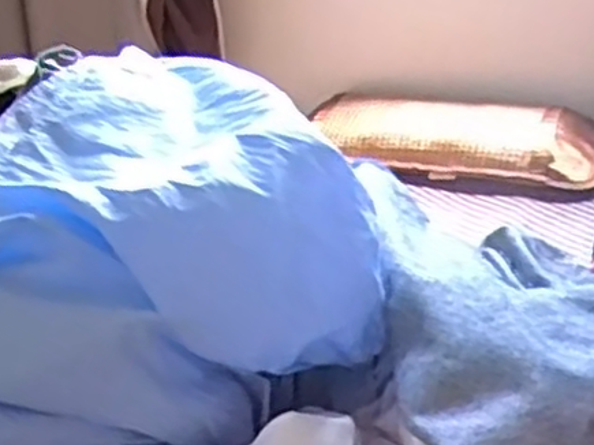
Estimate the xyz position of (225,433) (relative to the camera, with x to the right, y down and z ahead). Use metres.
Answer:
(-0.045, 0.132, 0.575)

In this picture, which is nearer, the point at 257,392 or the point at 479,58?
the point at 257,392

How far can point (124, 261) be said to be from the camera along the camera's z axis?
0.497 meters

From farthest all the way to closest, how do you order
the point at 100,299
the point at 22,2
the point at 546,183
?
the point at 22,2 → the point at 546,183 → the point at 100,299

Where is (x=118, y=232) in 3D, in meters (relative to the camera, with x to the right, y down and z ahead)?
(-0.098, 0.006, 0.504)

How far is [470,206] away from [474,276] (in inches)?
23.26

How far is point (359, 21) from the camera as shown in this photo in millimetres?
1589

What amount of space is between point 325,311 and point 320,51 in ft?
3.681

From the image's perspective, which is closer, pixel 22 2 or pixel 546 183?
pixel 546 183

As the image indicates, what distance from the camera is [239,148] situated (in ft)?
1.810

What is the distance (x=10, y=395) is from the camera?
0.513 meters

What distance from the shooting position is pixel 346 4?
5.162 feet

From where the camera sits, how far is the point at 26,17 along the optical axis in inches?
57.25

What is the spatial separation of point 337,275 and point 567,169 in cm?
72.1

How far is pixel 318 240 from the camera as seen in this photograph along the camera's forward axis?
0.531m

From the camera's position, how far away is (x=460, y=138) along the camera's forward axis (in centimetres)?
124.8

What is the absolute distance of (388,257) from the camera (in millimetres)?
593

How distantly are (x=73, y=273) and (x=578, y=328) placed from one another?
286 mm

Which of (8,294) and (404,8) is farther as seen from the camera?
(404,8)

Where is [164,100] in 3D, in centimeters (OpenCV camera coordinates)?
(-9.6, -8.8, 67.0)

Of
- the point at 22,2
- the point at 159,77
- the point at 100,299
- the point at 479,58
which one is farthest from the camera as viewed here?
the point at 479,58

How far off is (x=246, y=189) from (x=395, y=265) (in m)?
0.116

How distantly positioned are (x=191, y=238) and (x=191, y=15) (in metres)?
0.803
